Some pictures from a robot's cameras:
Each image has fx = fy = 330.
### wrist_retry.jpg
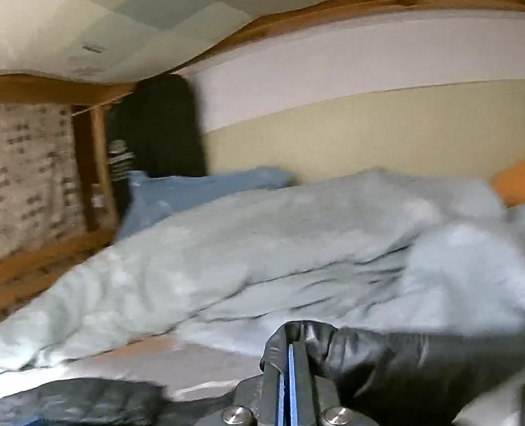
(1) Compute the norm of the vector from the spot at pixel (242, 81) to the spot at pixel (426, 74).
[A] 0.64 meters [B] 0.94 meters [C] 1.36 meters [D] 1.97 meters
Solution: [A] 0.64 meters
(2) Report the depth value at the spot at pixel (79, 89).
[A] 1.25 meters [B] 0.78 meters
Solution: [A] 1.25 meters
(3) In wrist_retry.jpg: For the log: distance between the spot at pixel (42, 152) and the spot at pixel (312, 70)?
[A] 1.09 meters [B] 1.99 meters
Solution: [A] 1.09 meters
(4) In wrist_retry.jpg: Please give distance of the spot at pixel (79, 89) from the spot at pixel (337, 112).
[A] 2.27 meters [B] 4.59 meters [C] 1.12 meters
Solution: [C] 1.12 meters
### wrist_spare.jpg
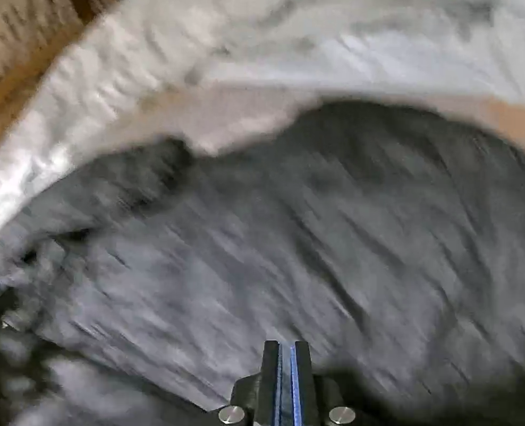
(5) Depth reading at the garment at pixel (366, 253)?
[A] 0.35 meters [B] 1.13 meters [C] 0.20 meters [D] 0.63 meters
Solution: [C] 0.20 meters
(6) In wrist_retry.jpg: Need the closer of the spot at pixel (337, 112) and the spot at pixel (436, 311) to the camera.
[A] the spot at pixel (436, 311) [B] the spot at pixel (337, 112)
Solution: [A] the spot at pixel (436, 311)
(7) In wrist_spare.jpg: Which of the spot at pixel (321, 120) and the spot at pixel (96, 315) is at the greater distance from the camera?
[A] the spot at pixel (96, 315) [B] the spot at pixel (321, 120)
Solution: [B] the spot at pixel (321, 120)
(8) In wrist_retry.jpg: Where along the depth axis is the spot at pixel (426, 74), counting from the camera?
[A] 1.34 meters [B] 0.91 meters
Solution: [B] 0.91 meters
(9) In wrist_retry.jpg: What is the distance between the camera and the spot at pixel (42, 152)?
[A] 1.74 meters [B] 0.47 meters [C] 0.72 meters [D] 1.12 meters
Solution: [D] 1.12 meters
